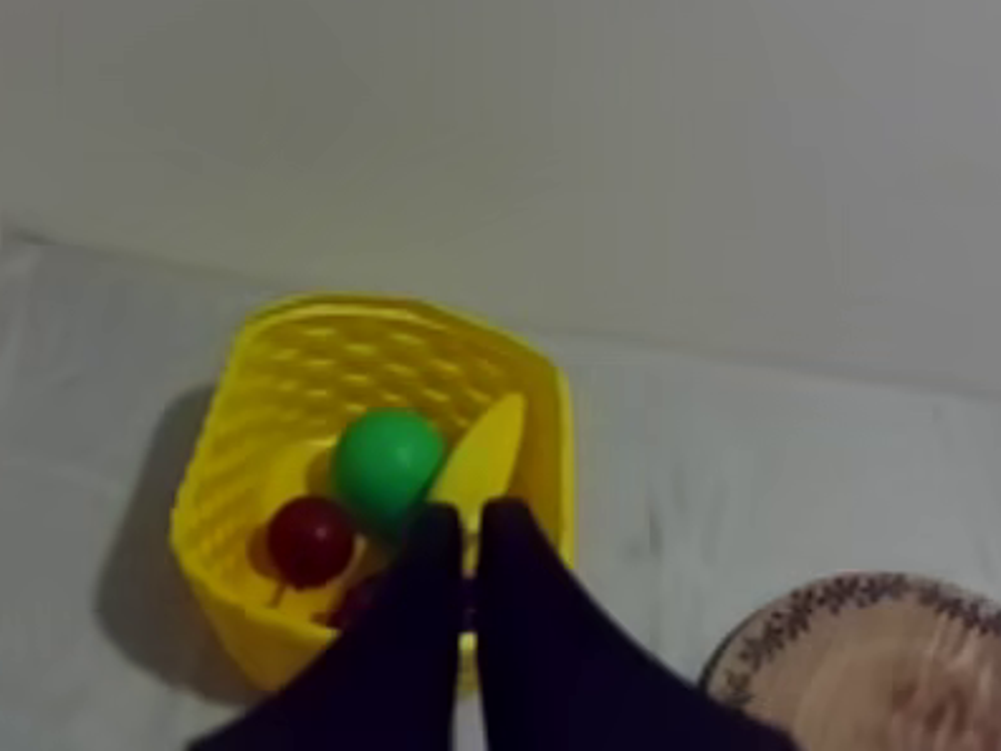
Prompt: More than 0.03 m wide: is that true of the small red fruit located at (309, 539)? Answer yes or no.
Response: yes

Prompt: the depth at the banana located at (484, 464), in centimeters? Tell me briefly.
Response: The depth of the banana located at (484, 464) is 54.5 cm.

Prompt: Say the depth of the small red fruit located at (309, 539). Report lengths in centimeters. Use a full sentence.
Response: The small red fruit located at (309, 539) lies at roughly 52.1 cm from the camera.

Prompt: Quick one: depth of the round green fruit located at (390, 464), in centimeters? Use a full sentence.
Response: In this image, the depth of the round green fruit located at (390, 464) is roughly 55.8 cm.

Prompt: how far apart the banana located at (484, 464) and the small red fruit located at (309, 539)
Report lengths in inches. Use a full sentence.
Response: As the crow flies, the banana located at (484, 464) to the small red fruit located at (309, 539) is 4.2 in.

